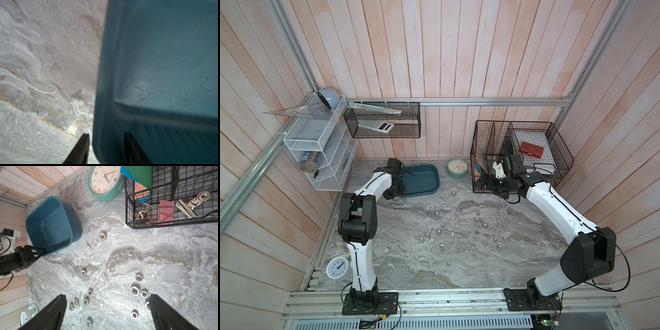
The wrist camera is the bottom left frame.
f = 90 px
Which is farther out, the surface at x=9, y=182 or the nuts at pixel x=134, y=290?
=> The surface at x=9, y=182
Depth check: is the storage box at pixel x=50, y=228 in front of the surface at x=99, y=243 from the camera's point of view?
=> Nope
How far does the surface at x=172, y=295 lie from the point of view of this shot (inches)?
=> About 8.9in
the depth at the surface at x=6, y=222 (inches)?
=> About 20.9in
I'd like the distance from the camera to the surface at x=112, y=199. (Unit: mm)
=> About 301mm
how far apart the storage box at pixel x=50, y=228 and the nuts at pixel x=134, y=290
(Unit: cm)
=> About 43.7cm
